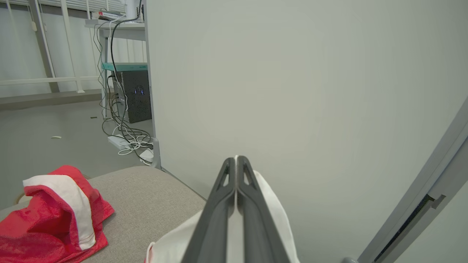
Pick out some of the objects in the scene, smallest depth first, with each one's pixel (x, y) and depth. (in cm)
1. red and white cloth: [63, 219], 25.1 cm
2. gray desk: [136, 31], 92.0 cm
3. white power strip: [116, 140], 132.4 cm
4. teal box: [140, 66], 151.9 cm
5. black computer tower: [134, 84], 156.7 cm

